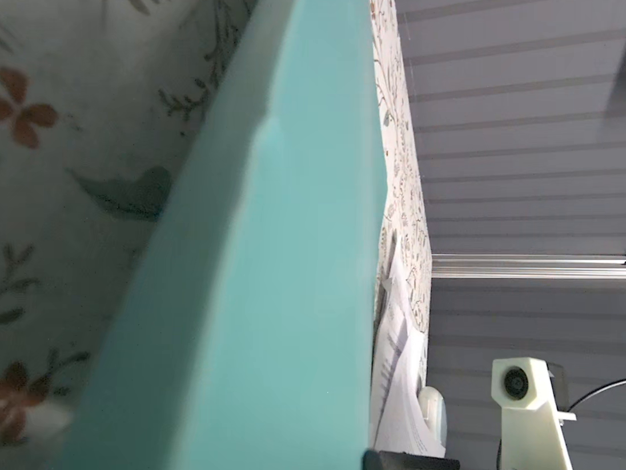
Input: Need to know if the spot at pixel [39, 298] is further from the camera than the spot at pixel [405, 323].
Output: Nope.
Input: how far is the spot at pixel [562, 286] from the spot at pixel [586, 333] in real life
Output: Approx. 10.4 cm.
Input: need distance the spot at pixel [73, 314] to the spot at pixel [39, 298]
Output: Approx. 0.7 cm.
Input: Depth of the spot at pixel [73, 314] from the viewer?
Output: Approx. 8.5 cm.
Input: Estimate the distance between the camera and the spot at pixel [558, 344].
Output: Approx. 71.0 cm.
Input: Distance from the spot at pixel [53, 381] to the spot at pixel [405, 323]?
Output: Approx. 42.4 cm.
Input: Which is the far one, the spot at pixel [53, 381] or the spot at pixel [562, 286]?
Output: The spot at pixel [562, 286].
